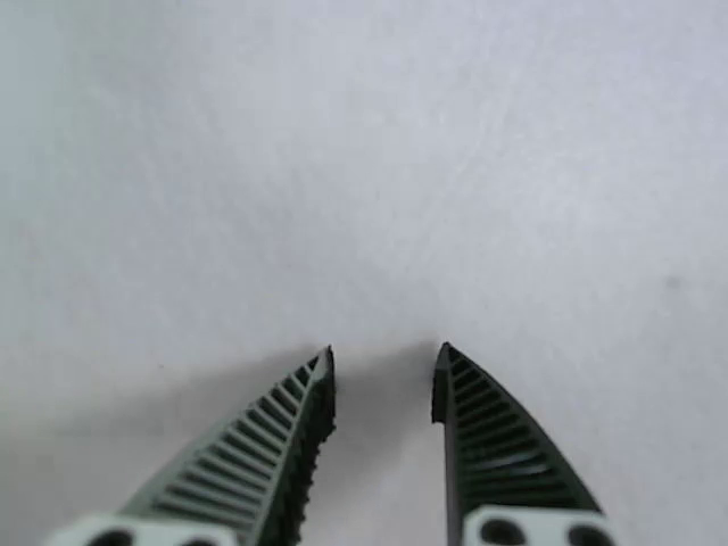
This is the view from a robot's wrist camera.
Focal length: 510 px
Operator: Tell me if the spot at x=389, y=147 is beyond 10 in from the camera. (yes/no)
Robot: no
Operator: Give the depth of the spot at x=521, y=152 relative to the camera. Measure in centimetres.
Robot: 13.4 cm
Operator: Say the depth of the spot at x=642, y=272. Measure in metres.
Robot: 0.136 m
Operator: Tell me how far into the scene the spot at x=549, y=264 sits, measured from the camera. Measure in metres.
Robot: 0.133 m
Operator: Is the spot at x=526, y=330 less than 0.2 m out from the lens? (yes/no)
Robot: yes
